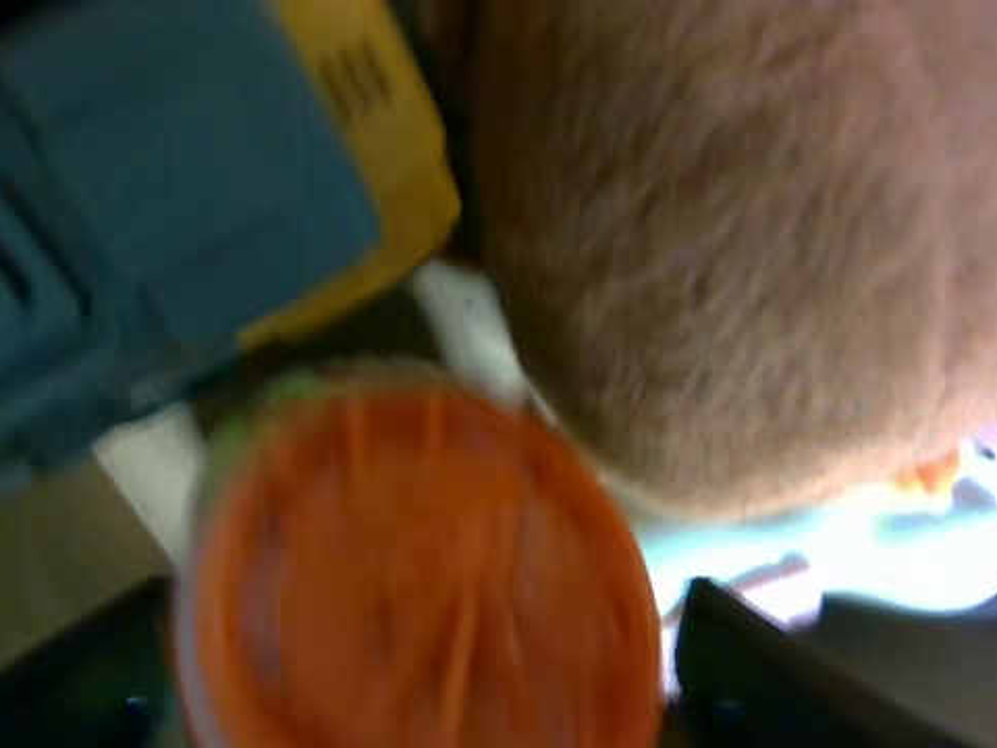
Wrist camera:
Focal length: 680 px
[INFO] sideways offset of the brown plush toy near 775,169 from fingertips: 0.037 m right
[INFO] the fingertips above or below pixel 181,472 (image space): below
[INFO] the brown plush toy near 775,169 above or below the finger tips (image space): above
